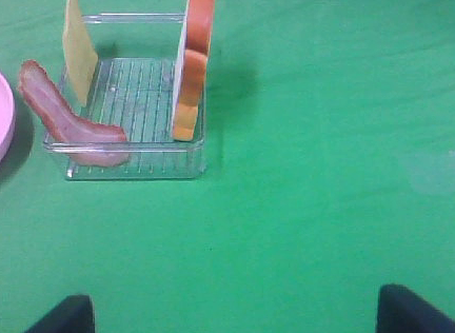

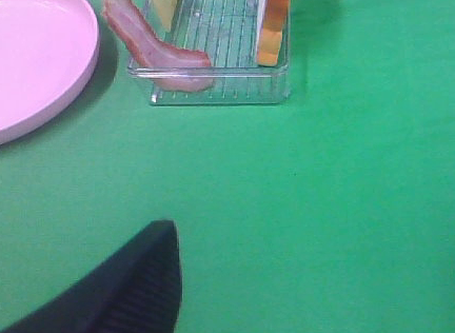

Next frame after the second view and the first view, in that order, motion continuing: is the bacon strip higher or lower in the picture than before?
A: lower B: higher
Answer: A
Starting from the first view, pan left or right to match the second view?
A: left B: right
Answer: A
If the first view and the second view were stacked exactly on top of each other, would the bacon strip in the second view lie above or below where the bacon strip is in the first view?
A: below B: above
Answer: B
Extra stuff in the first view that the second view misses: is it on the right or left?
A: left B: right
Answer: B
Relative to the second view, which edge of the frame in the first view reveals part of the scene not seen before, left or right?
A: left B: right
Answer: B
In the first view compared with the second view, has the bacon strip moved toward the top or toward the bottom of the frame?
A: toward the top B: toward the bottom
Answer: B
